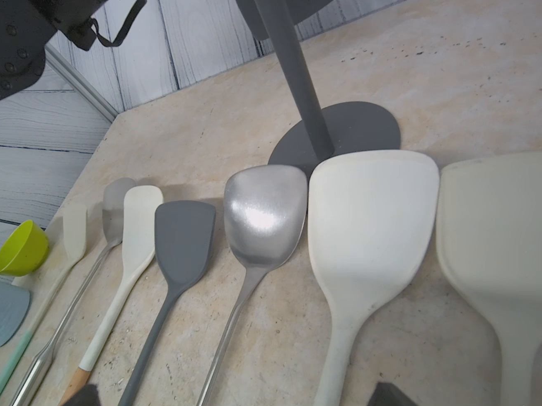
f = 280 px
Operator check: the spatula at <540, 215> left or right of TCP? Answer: right
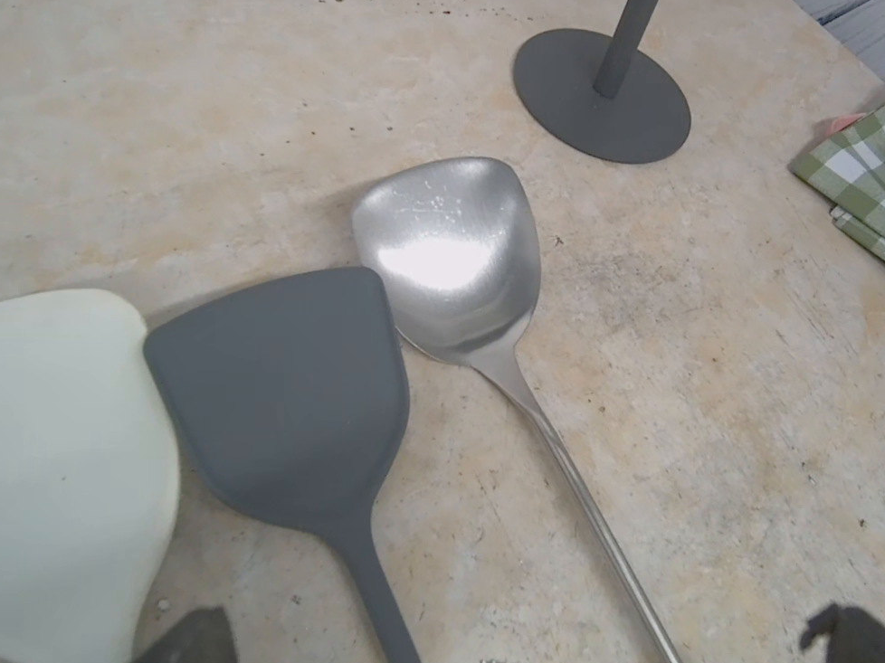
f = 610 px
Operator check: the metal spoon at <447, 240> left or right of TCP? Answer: left
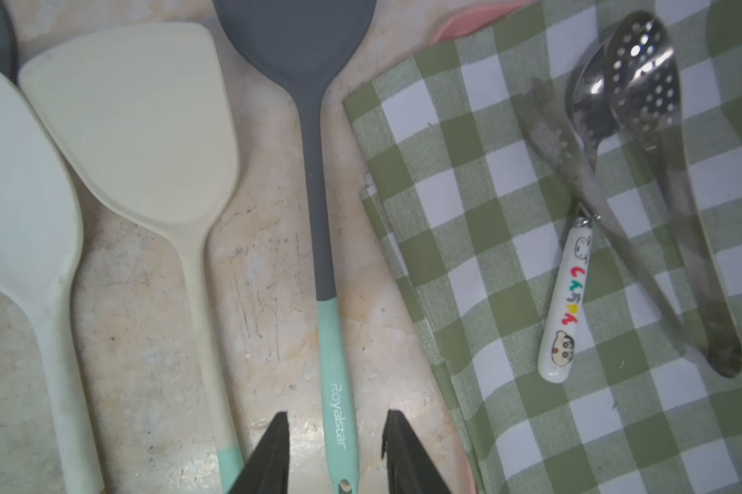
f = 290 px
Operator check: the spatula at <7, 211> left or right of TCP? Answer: left
